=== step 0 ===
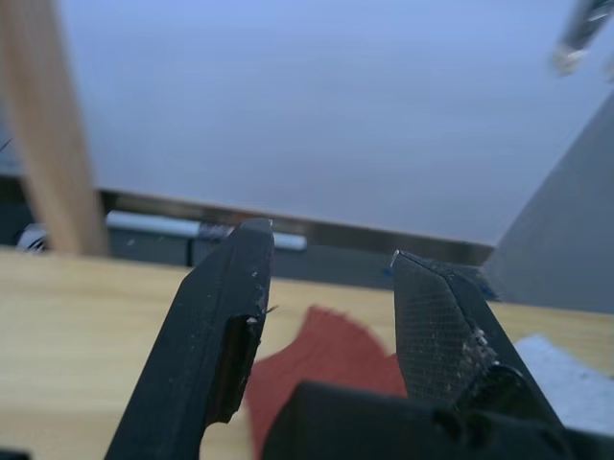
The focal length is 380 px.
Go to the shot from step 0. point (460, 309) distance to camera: 7 cm
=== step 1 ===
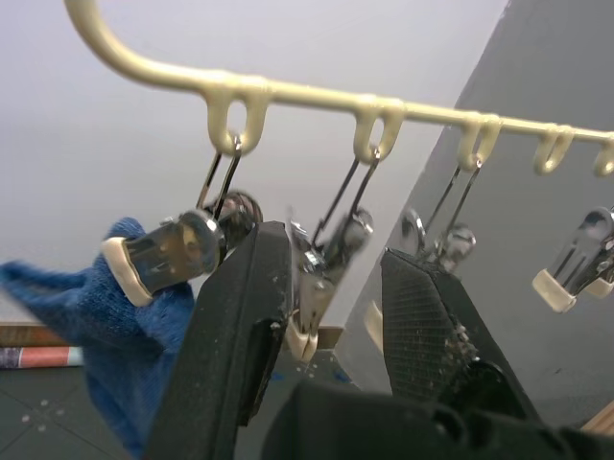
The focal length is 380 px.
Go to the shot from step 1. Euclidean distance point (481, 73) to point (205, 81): 98 cm
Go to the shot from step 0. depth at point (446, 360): 7 cm
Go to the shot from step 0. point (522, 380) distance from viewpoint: 6 cm
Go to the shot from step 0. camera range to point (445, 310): 7 cm
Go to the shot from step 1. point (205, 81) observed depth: 10 cm
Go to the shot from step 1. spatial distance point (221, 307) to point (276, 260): 2 cm
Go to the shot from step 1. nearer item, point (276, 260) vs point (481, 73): Point (276, 260)
